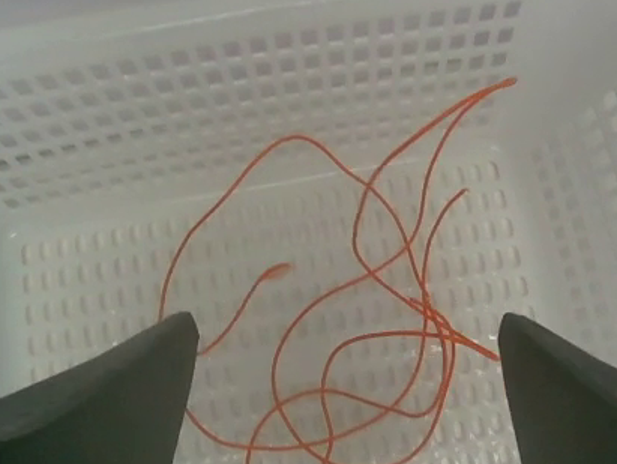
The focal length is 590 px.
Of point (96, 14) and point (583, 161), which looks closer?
point (96, 14)

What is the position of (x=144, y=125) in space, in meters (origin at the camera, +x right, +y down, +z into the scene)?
(-0.074, -0.048, 0.274)

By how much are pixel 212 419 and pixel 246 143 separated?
0.453 feet

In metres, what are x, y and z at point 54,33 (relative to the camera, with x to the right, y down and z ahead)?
(-0.095, -0.074, 0.232)

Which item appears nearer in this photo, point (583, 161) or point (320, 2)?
point (320, 2)

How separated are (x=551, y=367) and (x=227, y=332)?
20.8cm

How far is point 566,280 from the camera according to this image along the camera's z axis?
282 millimetres

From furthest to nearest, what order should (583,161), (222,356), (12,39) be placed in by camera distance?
(222,356) → (583,161) → (12,39)

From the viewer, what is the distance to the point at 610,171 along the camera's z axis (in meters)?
0.253

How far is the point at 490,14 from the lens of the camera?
0.254 m

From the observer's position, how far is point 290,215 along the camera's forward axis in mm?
312

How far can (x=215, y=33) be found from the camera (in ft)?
0.787

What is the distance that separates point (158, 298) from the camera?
30.3 centimetres

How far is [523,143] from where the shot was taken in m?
0.300

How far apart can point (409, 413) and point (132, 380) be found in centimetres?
19.8

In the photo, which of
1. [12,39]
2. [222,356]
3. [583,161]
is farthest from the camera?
[222,356]

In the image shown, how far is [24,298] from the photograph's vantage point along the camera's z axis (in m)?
0.305

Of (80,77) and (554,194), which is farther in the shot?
(554,194)

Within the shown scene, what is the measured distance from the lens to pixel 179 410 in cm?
14.1

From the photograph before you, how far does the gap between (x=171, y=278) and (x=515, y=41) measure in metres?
0.203

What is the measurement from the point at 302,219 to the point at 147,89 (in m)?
0.101

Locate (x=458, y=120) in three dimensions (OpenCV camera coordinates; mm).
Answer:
(79, -58, 307)

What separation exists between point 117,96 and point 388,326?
6.47 inches
